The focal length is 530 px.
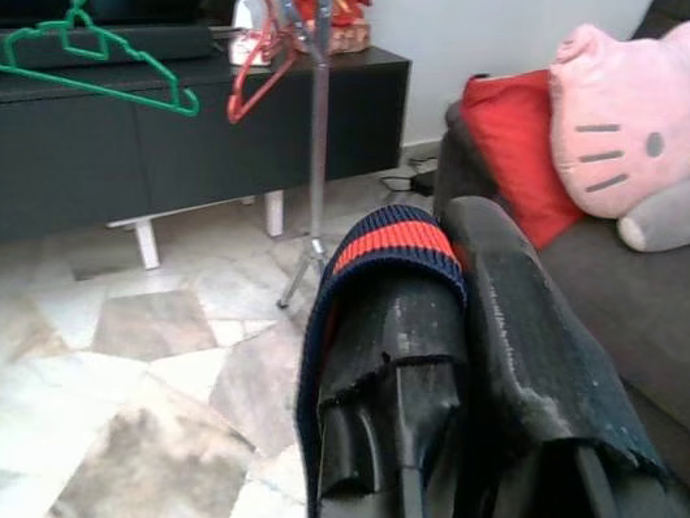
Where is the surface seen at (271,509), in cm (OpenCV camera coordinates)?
(-12.8, 43.8, 92.8)

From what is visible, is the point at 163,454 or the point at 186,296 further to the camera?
the point at 186,296

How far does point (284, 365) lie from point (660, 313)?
76.2 cm

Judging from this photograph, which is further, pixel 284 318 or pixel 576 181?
pixel 284 318

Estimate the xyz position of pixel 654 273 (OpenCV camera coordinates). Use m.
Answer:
(0.522, 0.025, 0.877)

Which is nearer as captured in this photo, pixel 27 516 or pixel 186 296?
pixel 27 516

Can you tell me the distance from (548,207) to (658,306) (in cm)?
24.9

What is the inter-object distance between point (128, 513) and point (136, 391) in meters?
0.273

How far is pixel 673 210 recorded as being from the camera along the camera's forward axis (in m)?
0.872

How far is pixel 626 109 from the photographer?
87.0 centimetres

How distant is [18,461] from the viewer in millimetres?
980

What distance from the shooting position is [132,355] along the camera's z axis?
47.26 inches

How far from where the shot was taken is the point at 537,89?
1.004 m

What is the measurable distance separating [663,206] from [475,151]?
1.236ft

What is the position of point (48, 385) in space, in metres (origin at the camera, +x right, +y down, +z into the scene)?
(-0.625, 0.268, 1.122)

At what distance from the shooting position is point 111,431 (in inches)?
40.90

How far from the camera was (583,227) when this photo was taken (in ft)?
3.164

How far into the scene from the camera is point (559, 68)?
2.984ft

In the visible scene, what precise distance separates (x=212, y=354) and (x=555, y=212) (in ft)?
2.617

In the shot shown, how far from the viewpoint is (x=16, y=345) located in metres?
1.209

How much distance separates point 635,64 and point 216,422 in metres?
1.024
